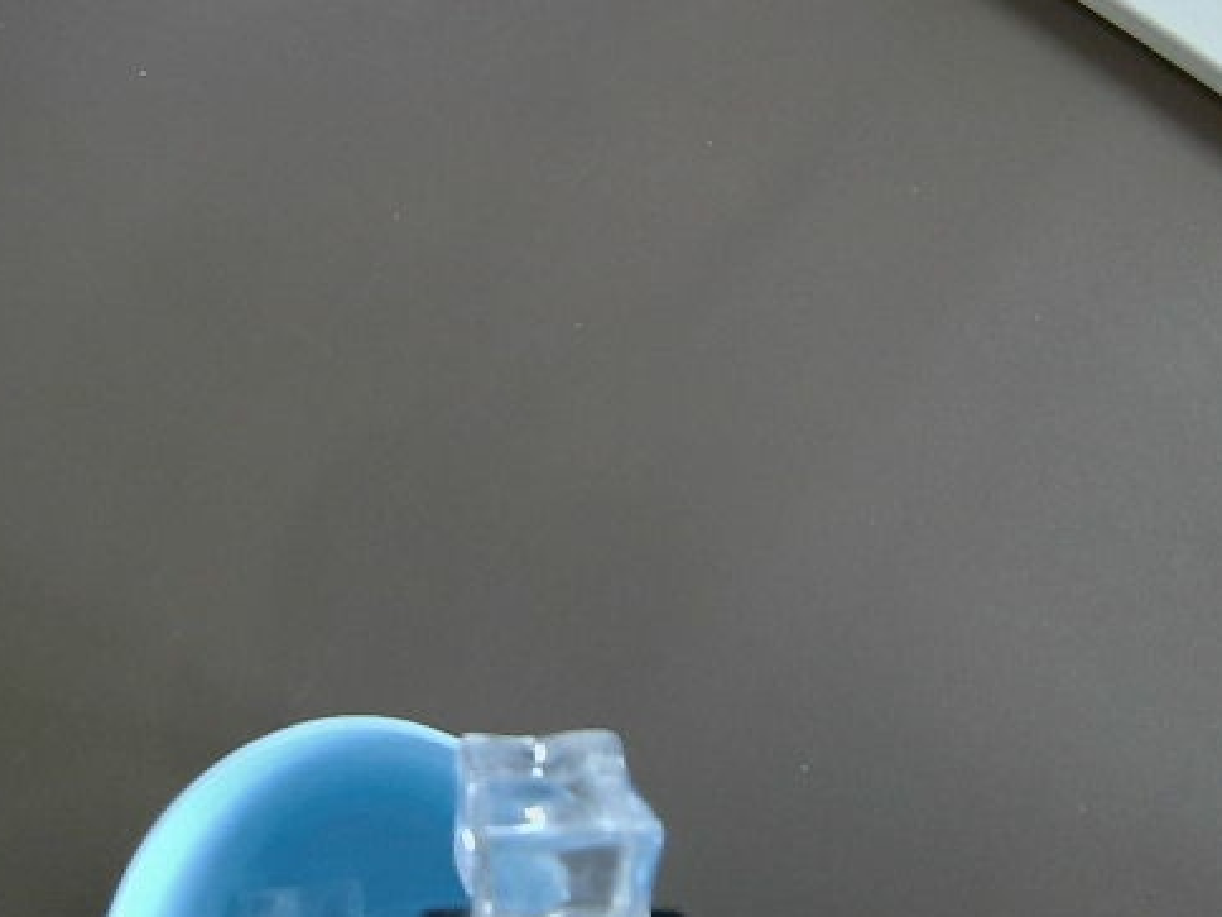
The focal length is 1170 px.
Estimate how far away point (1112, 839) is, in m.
0.263
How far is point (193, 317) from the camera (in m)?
0.301
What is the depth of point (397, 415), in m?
0.293
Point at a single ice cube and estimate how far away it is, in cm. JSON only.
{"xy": [559, 839], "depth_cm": 13.9}
